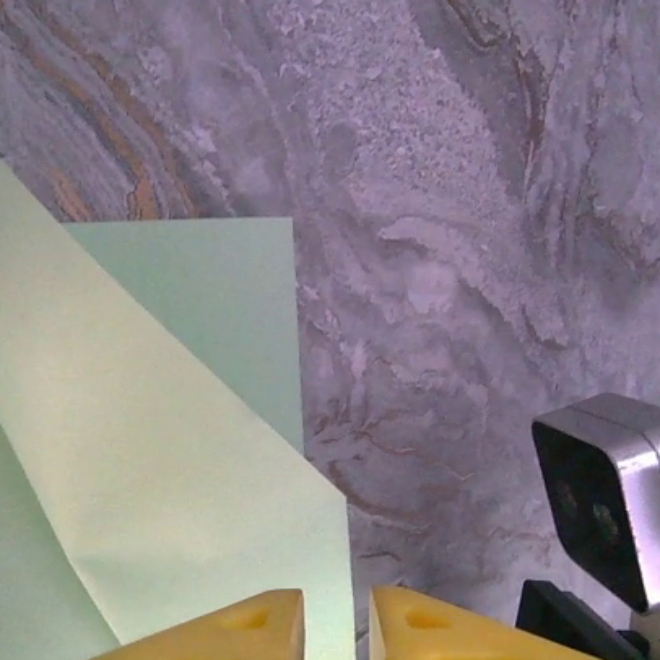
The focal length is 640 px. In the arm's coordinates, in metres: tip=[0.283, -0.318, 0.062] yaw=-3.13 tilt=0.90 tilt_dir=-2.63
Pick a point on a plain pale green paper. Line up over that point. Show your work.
Plain pale green paper: at (184, 511)
Spot straight below the gripper: (195, 566)
Gap right in the image ~ -0.002 m
Gap up in the image ~ 0.011 m
Image right, in the arm's axes = (cos(yaw), sin(yaw)) = (cos(-3.13), sin(-3.13)) = (-1.000, -0.012)
Image up, in the arm's axes = (-sin(yaw), cos(yaw)) = (0.012, -1.000)
Move = gap right * image right + gap up * image up = -0.002 * (-1.000, -0.012) + 0.011 * (0.012, -1.000) = (0.002, -0.011) m
New position = tip + move = (0.283, -0.318) + (0.002, -0.011) = (0.285, -0.329) m
Length of the move = sqrt(0.002**2 + (-0.011)**2) = 0.011 m
Lined up already (within 0.02 m)? 0.011 < 0.02, so yes
